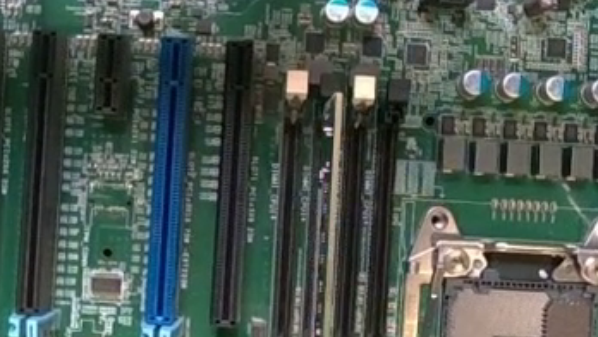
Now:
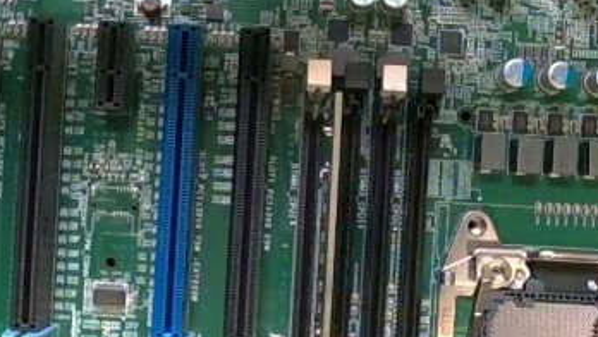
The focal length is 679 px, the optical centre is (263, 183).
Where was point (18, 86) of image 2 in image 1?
[23, 92]
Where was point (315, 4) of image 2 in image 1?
[294, 19]
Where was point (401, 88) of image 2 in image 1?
[370, 96]
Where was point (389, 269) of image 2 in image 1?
[360, 259]
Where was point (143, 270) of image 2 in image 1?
[137, 260]
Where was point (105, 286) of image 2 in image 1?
[102, 274]
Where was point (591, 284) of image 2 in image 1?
[542, 273]
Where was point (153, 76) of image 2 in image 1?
[147, 83]
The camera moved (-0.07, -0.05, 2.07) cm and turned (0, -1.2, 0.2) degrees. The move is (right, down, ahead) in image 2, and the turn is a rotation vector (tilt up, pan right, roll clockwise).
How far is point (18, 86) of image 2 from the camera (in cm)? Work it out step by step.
Same point in image 1: (23, 92)
Lens distortion: small
Corrected for the turn = (23, 92) rotated by (0, 1.2, -0.2) degrees = (39, 93)
Disparity in x = 39 - 18 = 21 px
Pixels from centre = 39 - 263 = -224 px
Depth = (focal length * move right - pixels from centre * move ahead) / disparity = (679 * (-0.07) - (-224) * 2.07) / 21 = (-47.53 - (-463.68)) / 21 = 416.15 / 21 = 19.8 cm
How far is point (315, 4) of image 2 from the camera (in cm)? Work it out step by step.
Same point in image 1: (294, 19)
Lens distortion: small
Corrected for the turn = (294, 19) rotated by (0, 1.2, -0.2) degrees = (308, 19)
Disparity in y = 19 - 4 = 15 px
Pixels from centre = 19 - 183 = -164 px
Depth = (focal length * move down - pixels from centre * move ahead) / disparity = (679 * (-0.05) - (-164) * 2.07) / 15 = (-33.95 - (-339.48)) / 15 = 305.53 / 15 = 20.4 cm
